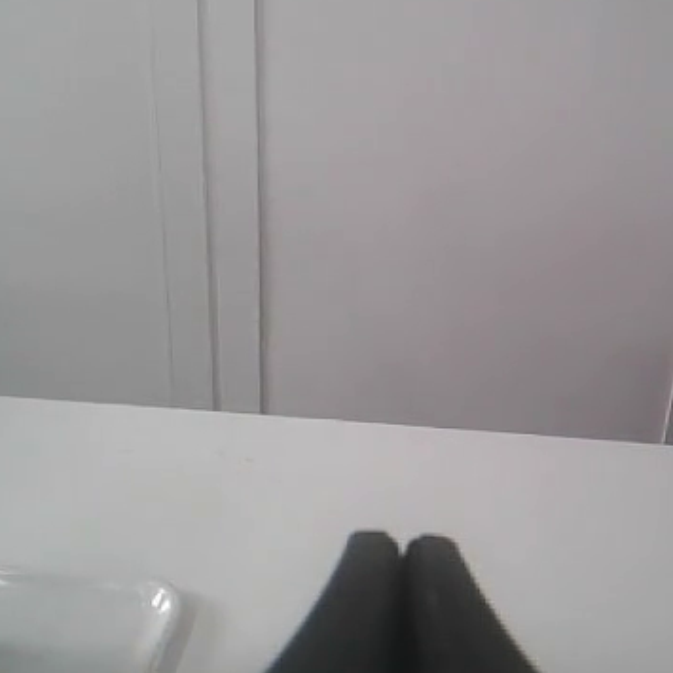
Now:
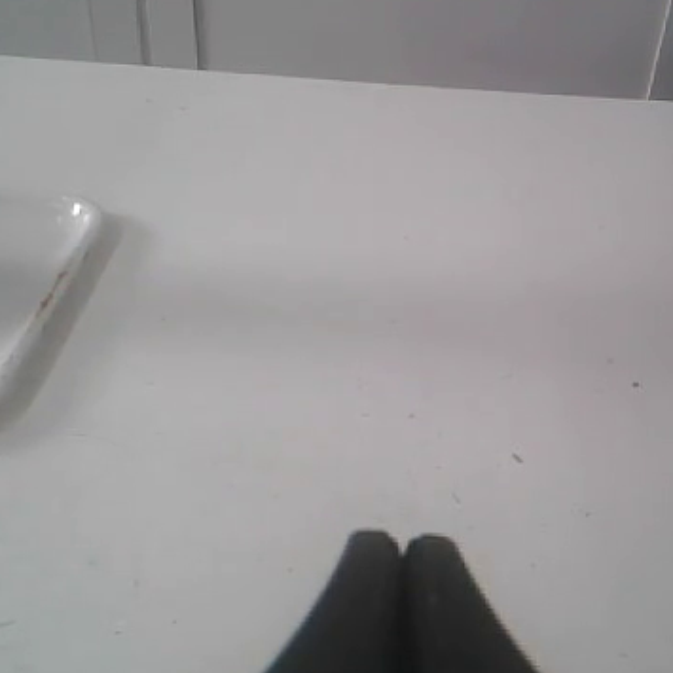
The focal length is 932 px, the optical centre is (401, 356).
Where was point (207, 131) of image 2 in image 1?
[271, 489]
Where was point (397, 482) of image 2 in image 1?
out of view
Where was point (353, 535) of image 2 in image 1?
on the gripper
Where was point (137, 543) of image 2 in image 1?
out of view
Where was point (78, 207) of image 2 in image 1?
[160, 595]
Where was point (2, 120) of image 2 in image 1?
[95, 481]
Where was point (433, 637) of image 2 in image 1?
on the gripper
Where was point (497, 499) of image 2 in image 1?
out of view
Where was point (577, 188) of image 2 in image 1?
[601, 553]
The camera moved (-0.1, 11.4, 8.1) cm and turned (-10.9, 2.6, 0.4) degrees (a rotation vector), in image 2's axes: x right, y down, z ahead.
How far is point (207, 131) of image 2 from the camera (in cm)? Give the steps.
In image 1: (271, 489)
Lens distortion: small
With the camera's turn undone = (271, 489) rotated by (10.9, -2.6, -0.4) degrees = (229, 312)
Disparity in y = 312 - 131 = 181 px
Pixels from centre = 312 - 356 = -44 px
Depth = (focal length * move down - pixels from centre * move ahead) / disparity = (932 * 11.4 - (-44) * 8.1) / 181 = (10624.8 - (-356.4)) / 181 = 10981.2 / 181 = 60.7 cm
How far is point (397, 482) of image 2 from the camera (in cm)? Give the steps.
In image 1: out of view, so can't triangulate
Depth by eye: about 35.7 cm
